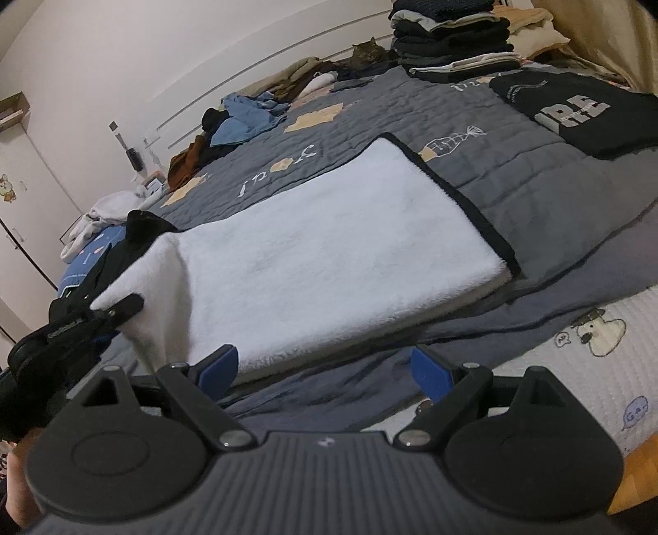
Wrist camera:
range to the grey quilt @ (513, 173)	11.3 inches
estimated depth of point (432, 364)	4.4 inches
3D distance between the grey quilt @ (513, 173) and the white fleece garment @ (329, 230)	8.8 inches
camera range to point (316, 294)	10.5 inches
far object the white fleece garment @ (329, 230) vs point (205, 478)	the white fleece garment @ (329, 230)
